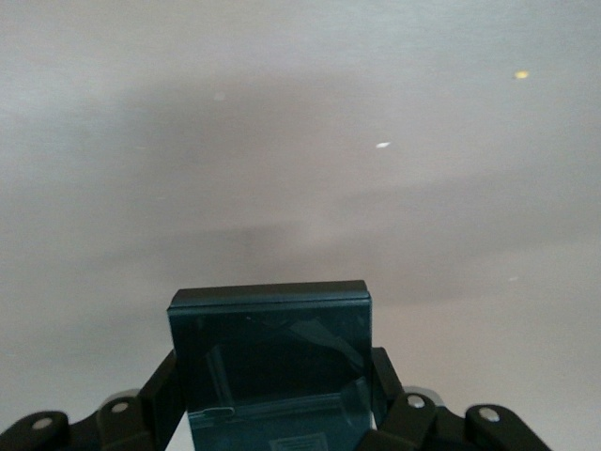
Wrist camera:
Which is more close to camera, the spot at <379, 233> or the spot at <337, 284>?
spot at <337, 284>

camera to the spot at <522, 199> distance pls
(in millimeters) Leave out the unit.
231

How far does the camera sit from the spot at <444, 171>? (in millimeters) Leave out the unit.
224

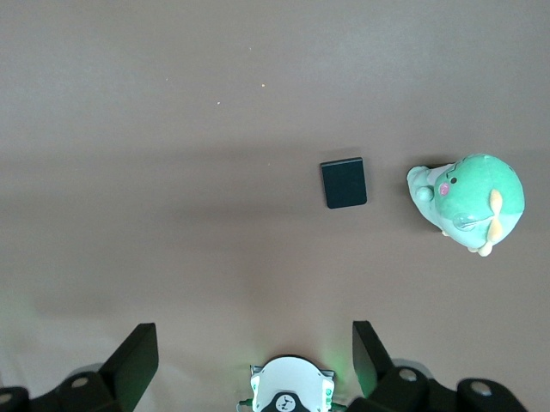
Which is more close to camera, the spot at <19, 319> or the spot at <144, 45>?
spot at <144, 45>

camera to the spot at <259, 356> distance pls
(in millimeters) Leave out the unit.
745

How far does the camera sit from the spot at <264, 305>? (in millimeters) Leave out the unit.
698

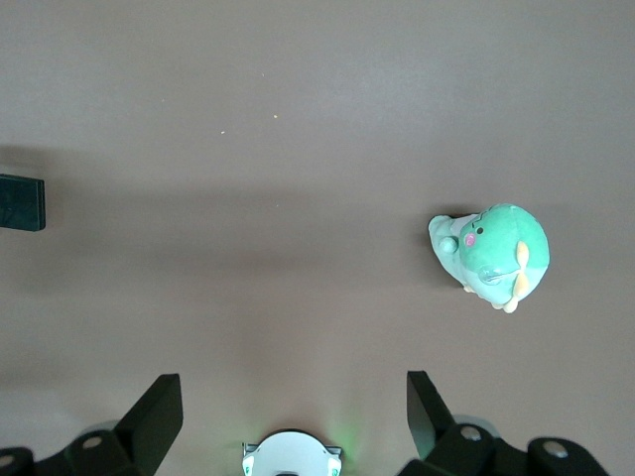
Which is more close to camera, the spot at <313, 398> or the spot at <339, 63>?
spot at <339, 63>

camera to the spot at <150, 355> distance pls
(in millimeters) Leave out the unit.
682

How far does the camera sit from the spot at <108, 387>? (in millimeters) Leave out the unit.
701

